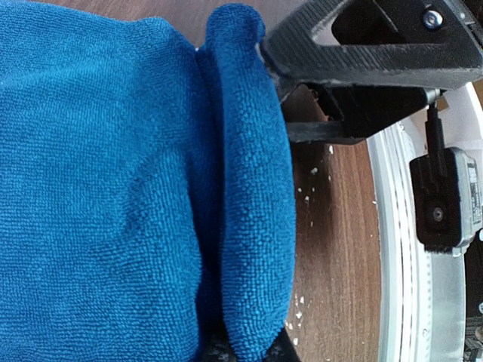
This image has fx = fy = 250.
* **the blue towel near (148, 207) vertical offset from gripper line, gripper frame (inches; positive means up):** 2
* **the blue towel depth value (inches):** 3
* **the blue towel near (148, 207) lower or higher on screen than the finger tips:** higher
